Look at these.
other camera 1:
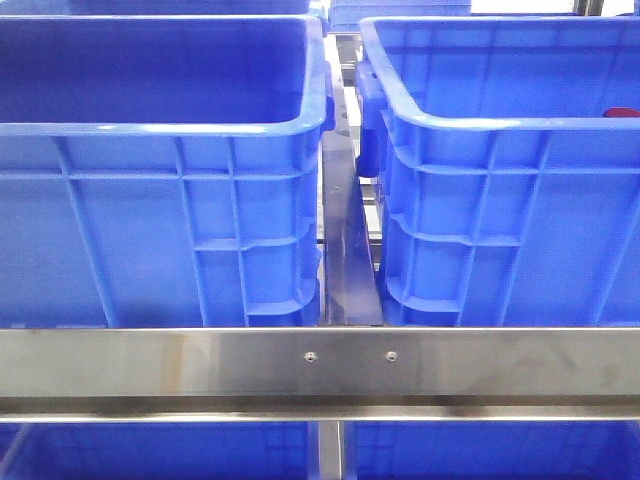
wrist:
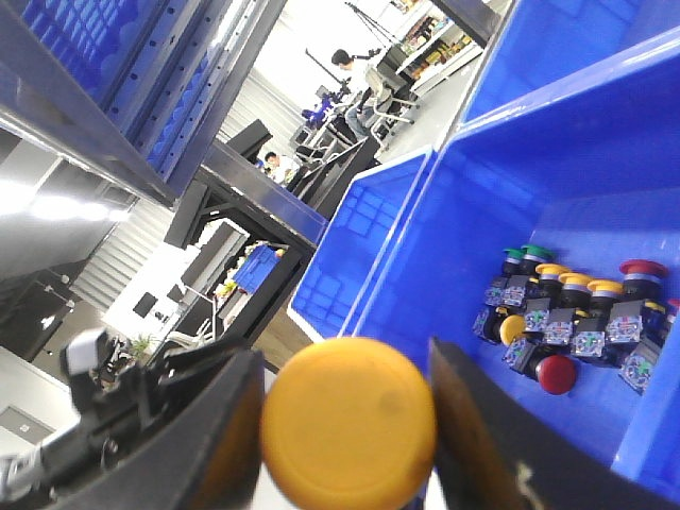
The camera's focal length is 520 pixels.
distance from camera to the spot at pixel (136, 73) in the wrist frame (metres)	0.52
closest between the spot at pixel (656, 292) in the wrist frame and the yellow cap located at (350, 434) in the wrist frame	yellow cap located at (350, 434) in the wrist frame
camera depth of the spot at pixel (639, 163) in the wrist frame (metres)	0.49
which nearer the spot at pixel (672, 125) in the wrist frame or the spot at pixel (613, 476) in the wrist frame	spot at pixel (613, 476) in the wrist frame
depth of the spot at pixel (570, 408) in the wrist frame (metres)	0.08
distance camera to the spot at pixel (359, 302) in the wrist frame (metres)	0.69
